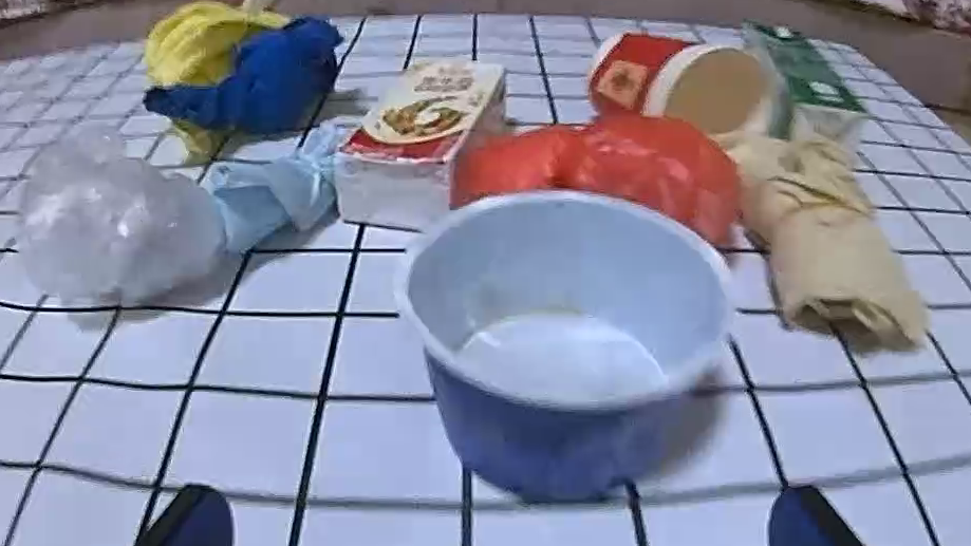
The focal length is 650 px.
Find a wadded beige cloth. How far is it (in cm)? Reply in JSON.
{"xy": [809, 212], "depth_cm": 22.0}
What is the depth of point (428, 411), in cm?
19.0
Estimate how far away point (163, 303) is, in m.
0.22
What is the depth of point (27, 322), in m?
0.21
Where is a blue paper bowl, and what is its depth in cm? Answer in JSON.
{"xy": [586, 269], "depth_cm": 19.9}
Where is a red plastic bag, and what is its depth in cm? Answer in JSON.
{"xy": [663, 164], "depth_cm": 21.0}
